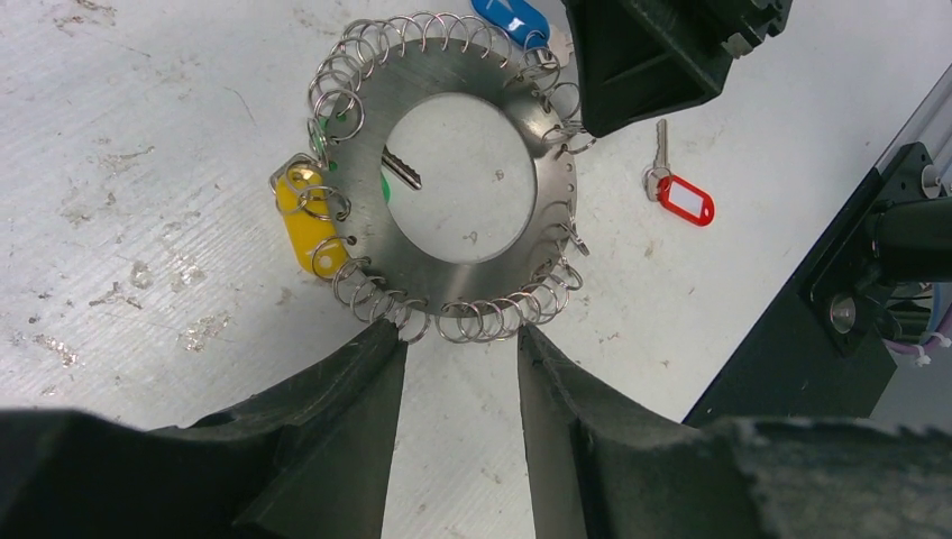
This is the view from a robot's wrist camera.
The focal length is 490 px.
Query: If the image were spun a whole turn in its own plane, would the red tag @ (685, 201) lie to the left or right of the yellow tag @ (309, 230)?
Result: right
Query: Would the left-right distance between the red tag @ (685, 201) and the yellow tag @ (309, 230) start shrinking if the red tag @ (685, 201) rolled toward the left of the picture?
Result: yes
